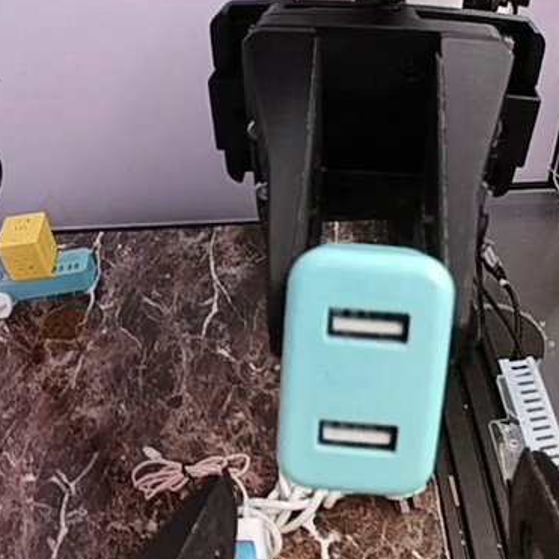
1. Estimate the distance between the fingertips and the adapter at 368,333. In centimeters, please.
4.0
